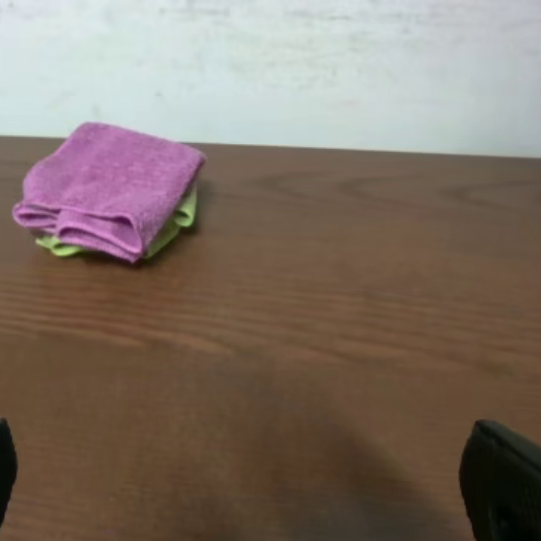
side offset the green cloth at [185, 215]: 4.2 cm left
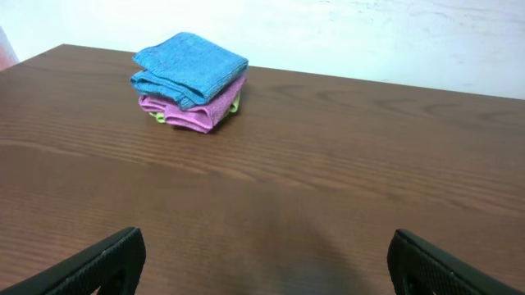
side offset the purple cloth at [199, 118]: 8.8 cm left
